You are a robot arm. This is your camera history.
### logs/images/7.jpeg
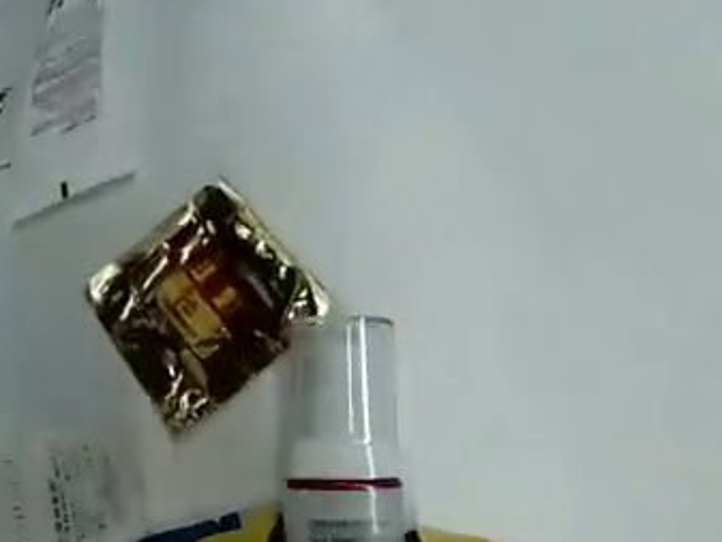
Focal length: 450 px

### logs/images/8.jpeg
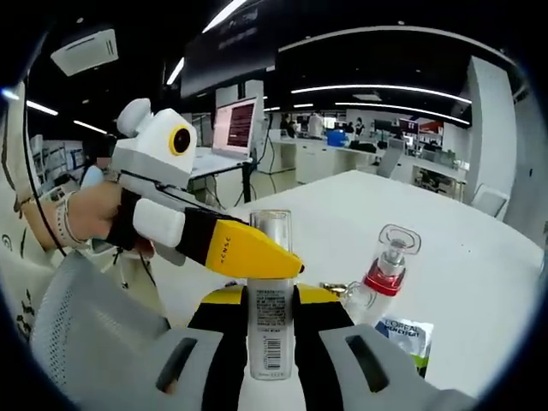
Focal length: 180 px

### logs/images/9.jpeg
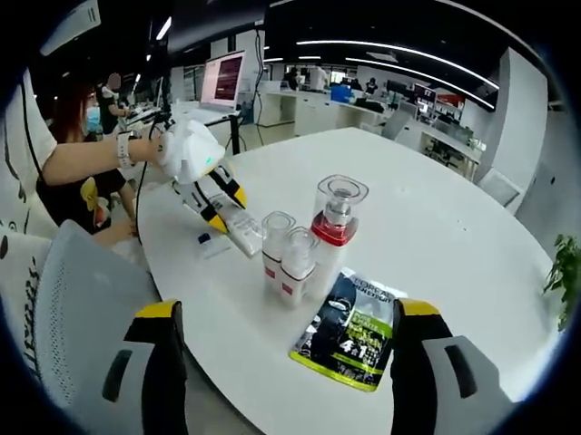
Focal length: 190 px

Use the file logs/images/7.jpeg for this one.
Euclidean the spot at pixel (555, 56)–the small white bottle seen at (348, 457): 20 centimetres
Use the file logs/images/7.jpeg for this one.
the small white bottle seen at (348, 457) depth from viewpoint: 10 centimetres
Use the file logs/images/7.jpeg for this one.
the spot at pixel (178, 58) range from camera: 18 centimetres
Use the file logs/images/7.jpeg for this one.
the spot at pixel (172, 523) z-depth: 11 centimetres
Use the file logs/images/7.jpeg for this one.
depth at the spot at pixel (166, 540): 11 centimetres
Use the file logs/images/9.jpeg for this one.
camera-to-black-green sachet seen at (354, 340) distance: 19 centimetres
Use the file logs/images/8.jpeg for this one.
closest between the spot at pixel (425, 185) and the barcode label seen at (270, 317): the barcode label seen at (270, 317)
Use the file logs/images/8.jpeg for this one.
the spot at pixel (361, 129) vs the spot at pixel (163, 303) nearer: the spot at pixel (163, 303)
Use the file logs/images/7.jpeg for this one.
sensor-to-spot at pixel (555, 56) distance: 19 centimetres
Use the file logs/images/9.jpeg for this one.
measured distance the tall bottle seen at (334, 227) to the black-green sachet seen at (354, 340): 15 centimetres
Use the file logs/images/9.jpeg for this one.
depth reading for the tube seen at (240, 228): 32 centimetres
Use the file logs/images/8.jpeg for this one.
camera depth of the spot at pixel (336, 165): 248 centimetres
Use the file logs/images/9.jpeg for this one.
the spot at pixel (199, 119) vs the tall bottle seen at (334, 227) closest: the tall bottle seen at (334, 227)
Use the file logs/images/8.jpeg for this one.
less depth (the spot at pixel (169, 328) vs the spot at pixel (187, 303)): the spot at pixel (169, 328)
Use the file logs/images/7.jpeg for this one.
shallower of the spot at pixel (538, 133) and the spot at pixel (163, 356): the spot at pixel (163, 356)
